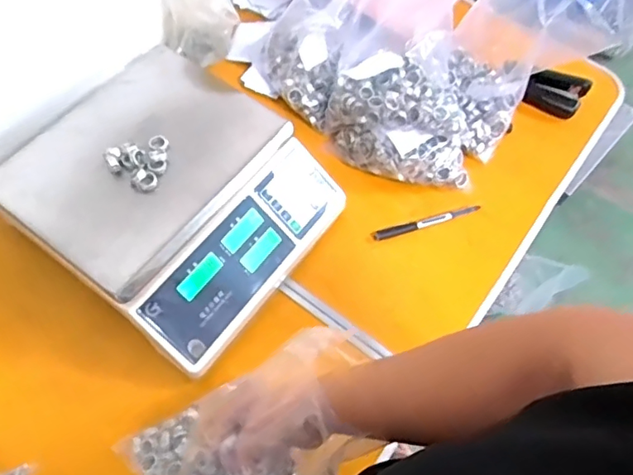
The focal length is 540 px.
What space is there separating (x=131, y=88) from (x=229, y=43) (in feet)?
0.727

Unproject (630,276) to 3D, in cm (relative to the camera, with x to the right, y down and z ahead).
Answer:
(91.6, 11.5, 162.2)

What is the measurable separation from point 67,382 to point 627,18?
179.9 centimetres

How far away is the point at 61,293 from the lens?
0.643m

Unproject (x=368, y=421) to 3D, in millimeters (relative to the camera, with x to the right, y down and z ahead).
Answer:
(39, 138, 408)

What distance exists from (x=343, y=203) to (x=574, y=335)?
1.394ft

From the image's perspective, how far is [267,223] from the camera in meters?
0.638

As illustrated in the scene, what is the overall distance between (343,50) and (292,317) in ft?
1.193

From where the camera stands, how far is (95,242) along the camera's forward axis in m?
0.558

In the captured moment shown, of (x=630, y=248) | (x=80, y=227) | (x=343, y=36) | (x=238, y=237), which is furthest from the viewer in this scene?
(x=630, y=248)

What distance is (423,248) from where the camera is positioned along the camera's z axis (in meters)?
0.706

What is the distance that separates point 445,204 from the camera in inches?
29.02

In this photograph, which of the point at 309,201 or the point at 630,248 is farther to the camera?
the point at 630,248

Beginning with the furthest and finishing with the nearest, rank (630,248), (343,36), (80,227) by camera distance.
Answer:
(630,248) > (343,36) > (80,227)

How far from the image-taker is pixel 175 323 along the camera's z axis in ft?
1.890

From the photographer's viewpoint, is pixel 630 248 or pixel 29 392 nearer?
pixel 29 392

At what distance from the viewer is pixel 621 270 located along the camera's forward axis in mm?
1630

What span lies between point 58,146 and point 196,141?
0.158m

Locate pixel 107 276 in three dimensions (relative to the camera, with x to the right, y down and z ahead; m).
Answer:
(-0.212, 0.040, 0.545)

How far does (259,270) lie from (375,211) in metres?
0.181

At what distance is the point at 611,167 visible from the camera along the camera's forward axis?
1.588m

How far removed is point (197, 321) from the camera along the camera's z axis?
1.927 feet
